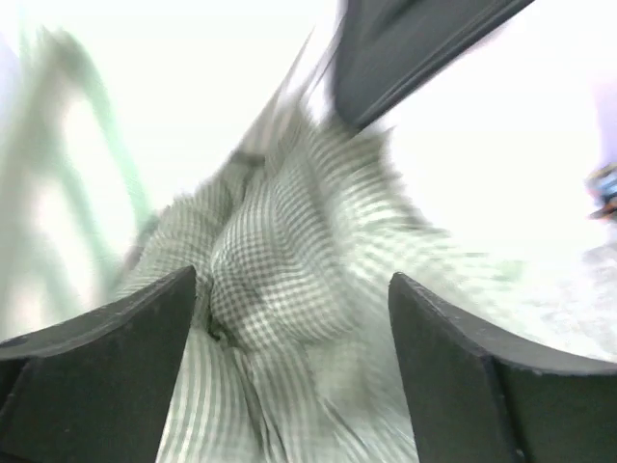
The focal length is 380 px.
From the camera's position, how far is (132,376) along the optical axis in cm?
9.7

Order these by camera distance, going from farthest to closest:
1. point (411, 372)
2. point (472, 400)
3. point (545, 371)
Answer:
point (411, 372) → point (472, 400) → point (545, 371)

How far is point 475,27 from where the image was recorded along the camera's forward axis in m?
0.112

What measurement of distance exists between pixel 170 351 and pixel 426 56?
12.5 cm

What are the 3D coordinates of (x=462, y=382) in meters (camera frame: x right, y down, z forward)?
(0.033, 0.031, 0.079)

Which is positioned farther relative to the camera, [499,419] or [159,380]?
[159,380]

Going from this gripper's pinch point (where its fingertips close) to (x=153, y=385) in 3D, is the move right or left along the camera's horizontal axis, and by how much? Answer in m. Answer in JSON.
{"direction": "left", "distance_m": 0.039}

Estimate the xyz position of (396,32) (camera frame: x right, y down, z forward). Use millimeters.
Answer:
(28, -63, 118)

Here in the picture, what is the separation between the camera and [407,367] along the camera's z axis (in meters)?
0.122

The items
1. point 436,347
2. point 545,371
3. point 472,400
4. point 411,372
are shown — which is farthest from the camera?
point 411,372

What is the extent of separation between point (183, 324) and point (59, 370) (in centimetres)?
6.7

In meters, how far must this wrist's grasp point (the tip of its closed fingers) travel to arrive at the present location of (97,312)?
0.071

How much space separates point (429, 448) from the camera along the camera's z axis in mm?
99

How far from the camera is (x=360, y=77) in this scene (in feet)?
0.410

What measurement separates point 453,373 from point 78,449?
3.19 inches

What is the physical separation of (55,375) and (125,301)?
0.132ft

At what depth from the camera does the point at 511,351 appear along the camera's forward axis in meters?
0.073

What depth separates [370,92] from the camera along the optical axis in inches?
4.95

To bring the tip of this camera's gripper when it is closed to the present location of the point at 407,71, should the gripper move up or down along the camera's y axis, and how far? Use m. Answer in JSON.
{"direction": "up", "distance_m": 0.070}

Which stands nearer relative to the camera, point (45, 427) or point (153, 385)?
point (45, 427)

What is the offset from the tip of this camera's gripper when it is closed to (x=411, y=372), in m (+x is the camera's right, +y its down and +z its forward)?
(0.038, 0.026, -0.032)

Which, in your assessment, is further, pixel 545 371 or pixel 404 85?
pixel 404 85

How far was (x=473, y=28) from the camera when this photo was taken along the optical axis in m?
0.112

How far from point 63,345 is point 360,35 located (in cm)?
11.8

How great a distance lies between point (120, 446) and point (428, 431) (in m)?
0.079

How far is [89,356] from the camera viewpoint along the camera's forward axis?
0.255 feet

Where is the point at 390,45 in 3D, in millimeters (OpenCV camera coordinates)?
(27, -60, 119)
